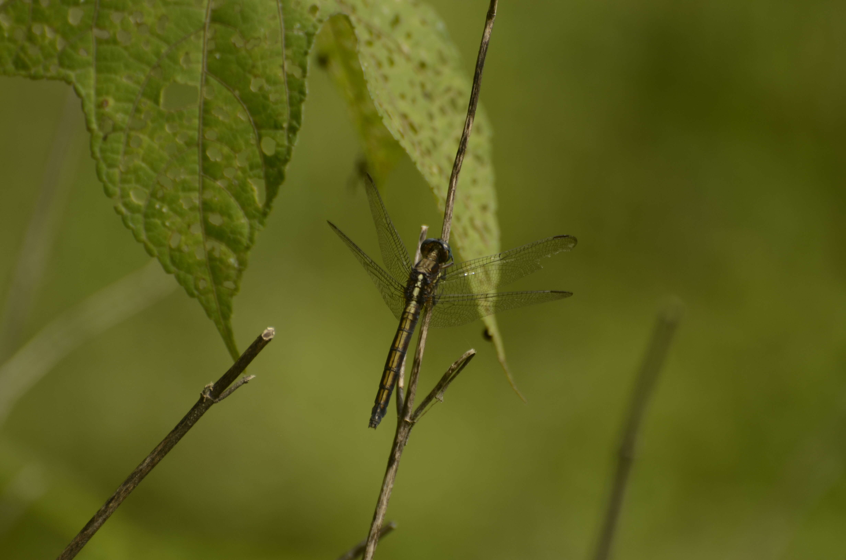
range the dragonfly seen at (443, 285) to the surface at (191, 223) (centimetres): 7.3
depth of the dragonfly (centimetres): 13.7
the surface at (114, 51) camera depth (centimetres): 7.4
